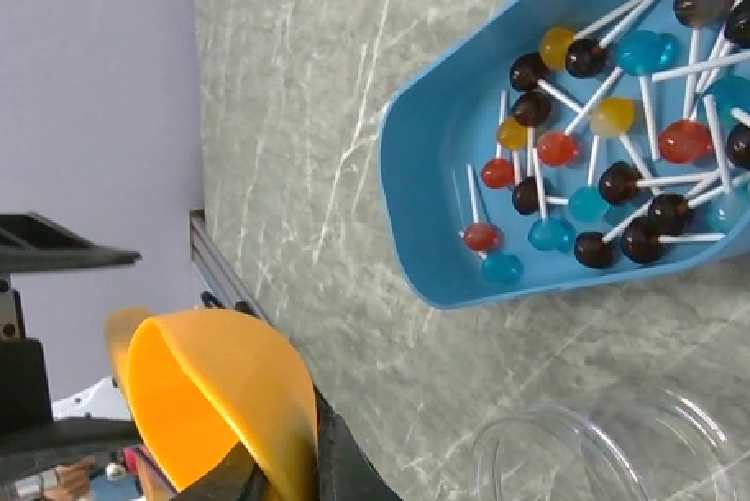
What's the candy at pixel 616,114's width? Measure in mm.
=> 14 mm
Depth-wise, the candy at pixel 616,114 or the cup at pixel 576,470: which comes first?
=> the candy
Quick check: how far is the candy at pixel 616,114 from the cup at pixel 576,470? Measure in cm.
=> 16.1 cm
